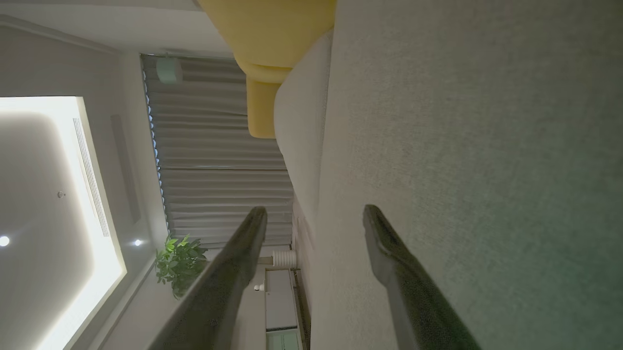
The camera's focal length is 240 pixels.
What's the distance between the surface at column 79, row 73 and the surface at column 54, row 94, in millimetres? 451 mm.
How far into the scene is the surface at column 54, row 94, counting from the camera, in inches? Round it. 83 in.
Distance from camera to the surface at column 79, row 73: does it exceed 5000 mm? No.
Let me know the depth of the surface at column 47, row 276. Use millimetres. 1955 mm.
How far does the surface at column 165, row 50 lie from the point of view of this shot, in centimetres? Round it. 282 cm.
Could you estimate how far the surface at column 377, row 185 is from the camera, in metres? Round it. 0.20 m.
